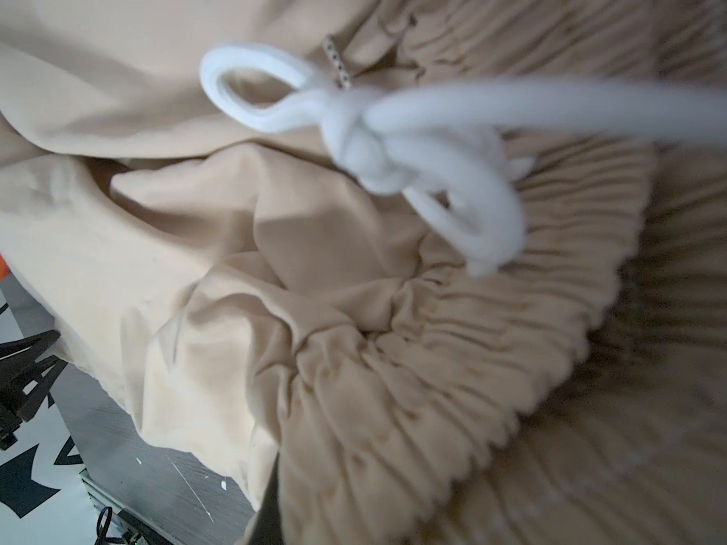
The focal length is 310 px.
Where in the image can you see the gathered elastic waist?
[453,377]

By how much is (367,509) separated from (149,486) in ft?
1.436

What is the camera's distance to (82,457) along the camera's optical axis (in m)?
0.502

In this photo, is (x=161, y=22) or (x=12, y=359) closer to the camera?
(x=161, y=22)

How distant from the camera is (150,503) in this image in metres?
0.363

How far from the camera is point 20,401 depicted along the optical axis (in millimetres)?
290

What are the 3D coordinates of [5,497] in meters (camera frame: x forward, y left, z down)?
(0.461, 0.632, 0.373)

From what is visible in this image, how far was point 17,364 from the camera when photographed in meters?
0.290

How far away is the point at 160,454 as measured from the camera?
0.959ft

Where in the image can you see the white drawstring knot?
(379, 136)

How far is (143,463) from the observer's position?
32.8 centimetres

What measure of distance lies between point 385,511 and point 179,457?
0.302 m

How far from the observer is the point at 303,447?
0.227ft

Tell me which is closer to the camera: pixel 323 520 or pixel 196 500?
pixel 323 520

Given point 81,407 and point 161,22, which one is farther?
point 81,407

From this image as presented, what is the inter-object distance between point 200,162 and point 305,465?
0.340ft

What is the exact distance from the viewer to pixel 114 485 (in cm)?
43.7

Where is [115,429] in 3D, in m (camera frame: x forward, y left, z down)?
(0.349, 0.314, 0.186)

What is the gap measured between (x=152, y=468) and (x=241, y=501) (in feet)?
0.563
